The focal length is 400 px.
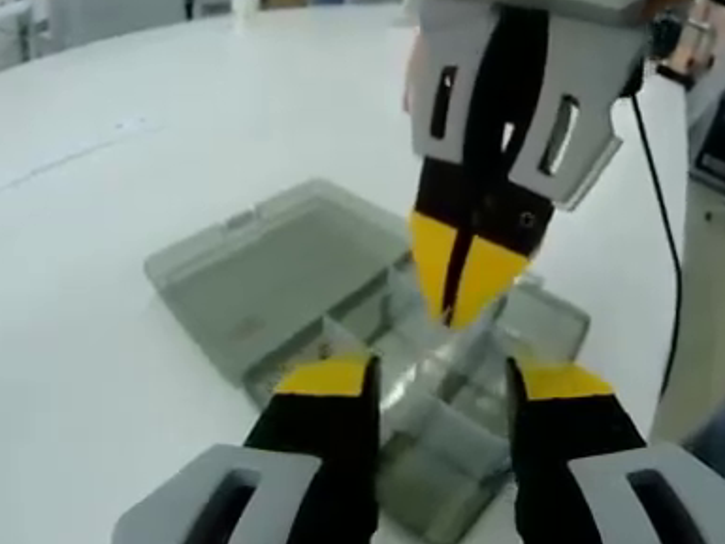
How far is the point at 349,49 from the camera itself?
72.9 cm

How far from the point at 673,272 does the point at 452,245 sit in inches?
12.58

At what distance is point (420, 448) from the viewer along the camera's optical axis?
0.672ft

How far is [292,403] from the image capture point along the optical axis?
0.294 feet

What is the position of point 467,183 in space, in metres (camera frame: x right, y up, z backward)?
(0.037, 0.031, -0.135)

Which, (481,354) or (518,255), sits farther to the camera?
(481,354)

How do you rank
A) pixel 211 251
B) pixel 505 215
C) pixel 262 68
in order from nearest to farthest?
1. pixel 505 215
2. pixel 211 251
3. pixel 262 68

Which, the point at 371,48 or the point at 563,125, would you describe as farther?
the point at 371,48

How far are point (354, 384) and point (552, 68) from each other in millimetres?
107

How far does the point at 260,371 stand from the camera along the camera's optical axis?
0.187 metres

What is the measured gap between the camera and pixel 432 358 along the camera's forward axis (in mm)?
248

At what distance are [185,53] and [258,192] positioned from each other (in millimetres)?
522

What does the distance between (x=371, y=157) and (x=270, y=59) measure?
0.388 metres

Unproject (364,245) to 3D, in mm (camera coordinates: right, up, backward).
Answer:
(1, 20, -300)

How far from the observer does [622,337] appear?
0.852 ft

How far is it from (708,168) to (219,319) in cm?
304.4

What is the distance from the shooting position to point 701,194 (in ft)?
6.434

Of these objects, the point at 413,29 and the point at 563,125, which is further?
the point at 413,29

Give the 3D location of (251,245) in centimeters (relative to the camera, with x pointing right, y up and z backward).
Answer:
(-8.3, 1.7, -28.9)

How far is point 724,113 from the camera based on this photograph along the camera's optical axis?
5.337 feet

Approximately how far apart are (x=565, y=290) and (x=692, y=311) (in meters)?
1.546

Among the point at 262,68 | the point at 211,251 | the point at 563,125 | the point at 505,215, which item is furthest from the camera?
the point at 262,68

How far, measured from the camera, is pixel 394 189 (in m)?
0.379
